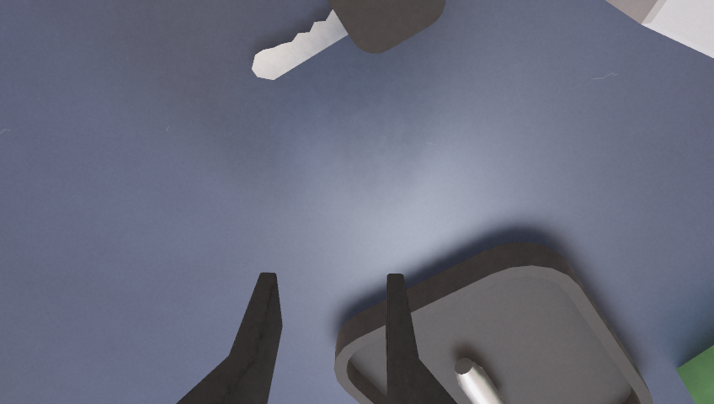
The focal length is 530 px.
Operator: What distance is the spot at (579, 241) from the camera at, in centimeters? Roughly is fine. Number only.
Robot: 16
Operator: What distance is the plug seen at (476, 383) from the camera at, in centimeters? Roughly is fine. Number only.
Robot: 18
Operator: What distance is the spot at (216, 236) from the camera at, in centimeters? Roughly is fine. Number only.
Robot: 17
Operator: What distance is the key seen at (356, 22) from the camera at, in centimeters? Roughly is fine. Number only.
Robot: 13
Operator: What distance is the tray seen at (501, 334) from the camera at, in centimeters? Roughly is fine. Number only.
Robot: 18
